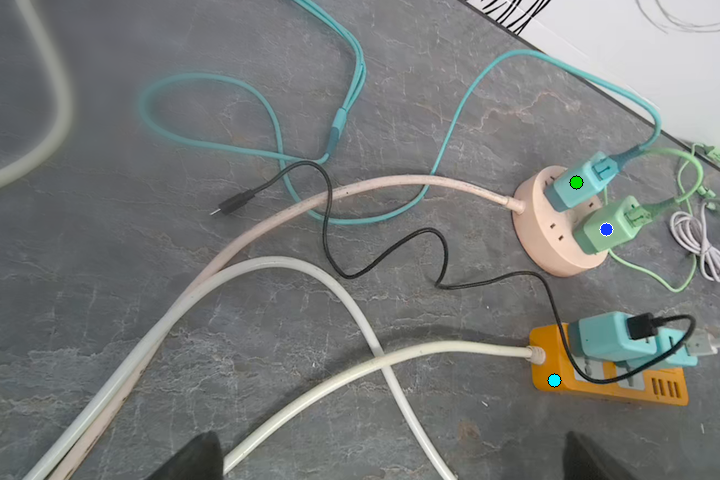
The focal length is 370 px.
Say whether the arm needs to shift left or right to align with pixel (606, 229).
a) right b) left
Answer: a) right
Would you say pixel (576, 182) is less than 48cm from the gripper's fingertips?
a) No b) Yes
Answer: b) Yes
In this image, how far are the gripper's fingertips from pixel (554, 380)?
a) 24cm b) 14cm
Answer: a) 24cm
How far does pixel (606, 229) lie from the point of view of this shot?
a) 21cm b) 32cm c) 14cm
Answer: b) 32cm
